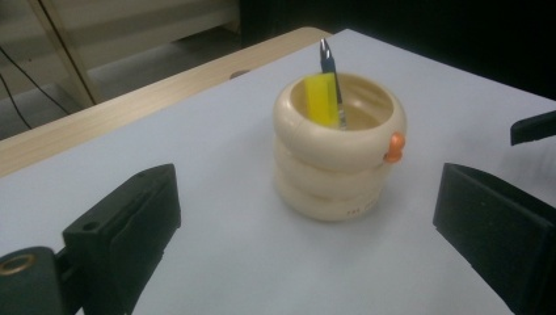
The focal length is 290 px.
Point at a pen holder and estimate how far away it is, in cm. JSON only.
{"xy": [335, 162], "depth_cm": 19.4}
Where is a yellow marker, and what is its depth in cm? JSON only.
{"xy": [319, 83], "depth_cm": 22.3}
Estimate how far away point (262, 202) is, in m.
0.27
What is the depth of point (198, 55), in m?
1.86
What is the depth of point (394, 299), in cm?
20.8
